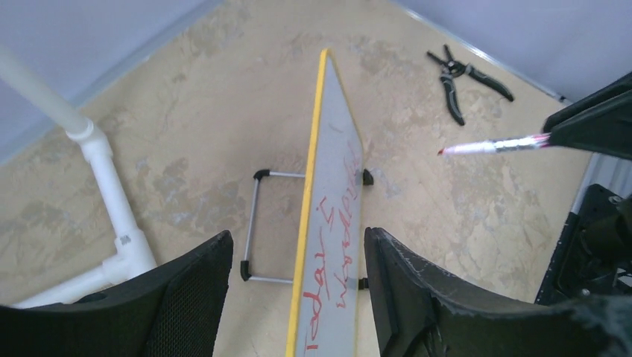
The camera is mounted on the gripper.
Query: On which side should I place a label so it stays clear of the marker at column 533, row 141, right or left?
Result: left
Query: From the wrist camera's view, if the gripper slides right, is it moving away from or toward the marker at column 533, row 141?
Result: toward
